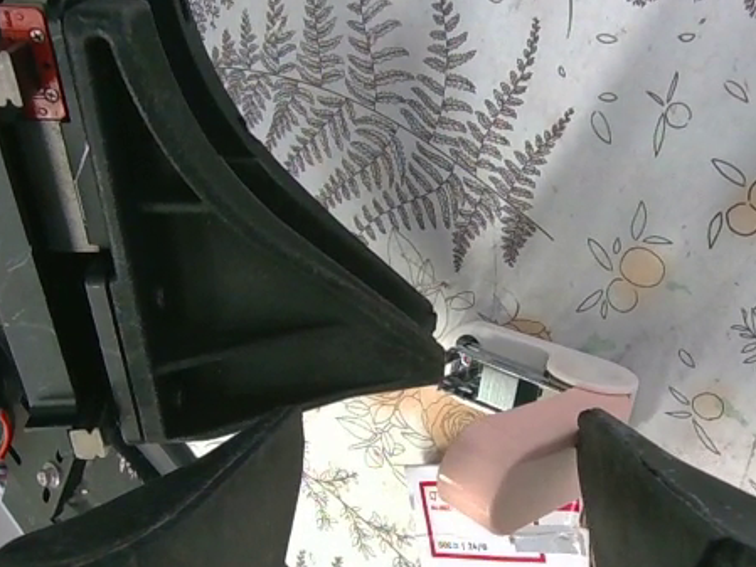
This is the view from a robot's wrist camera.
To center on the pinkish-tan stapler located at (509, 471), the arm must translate right.
